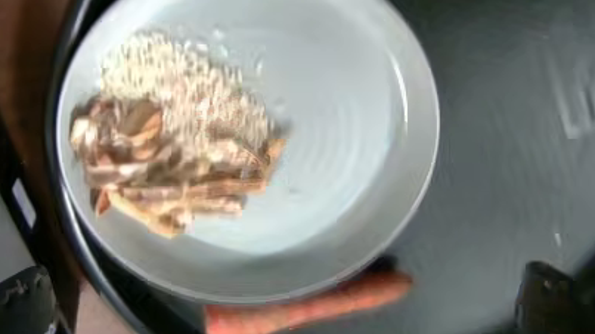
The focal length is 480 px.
Is the grey-white plate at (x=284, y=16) positioned less than 10 cm from the arm's fingertips? -> nope
Distance, please: fingertips to the carrot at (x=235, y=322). -> ~19.7 cm
